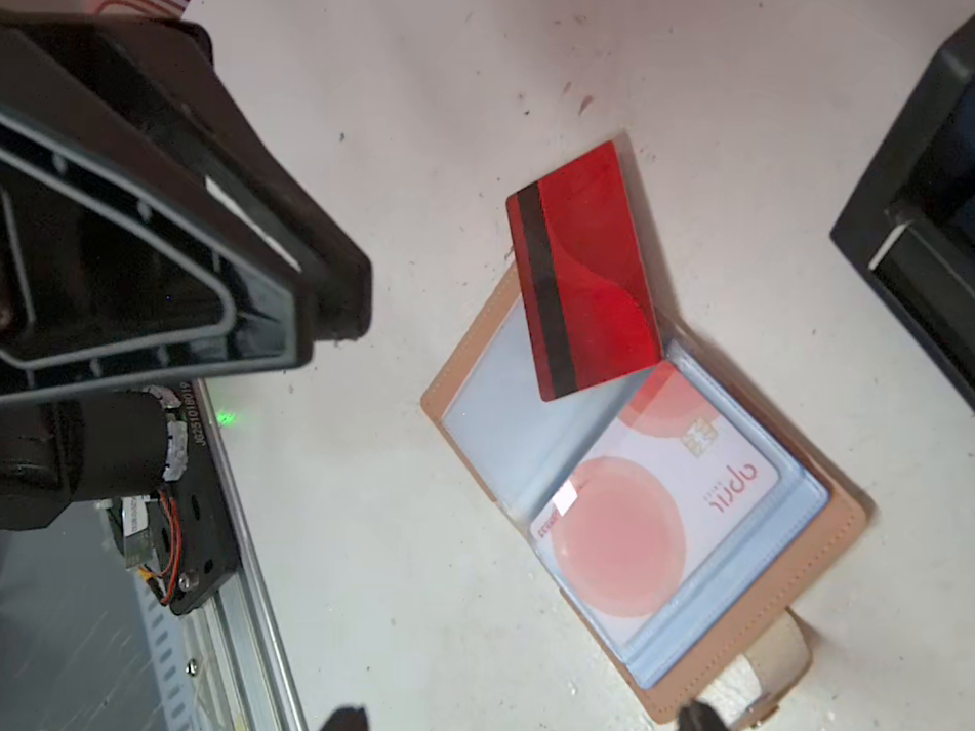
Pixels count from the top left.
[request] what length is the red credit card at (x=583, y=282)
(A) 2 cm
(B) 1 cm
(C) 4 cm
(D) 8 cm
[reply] D
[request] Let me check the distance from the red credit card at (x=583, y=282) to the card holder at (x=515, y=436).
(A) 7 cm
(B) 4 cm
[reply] A
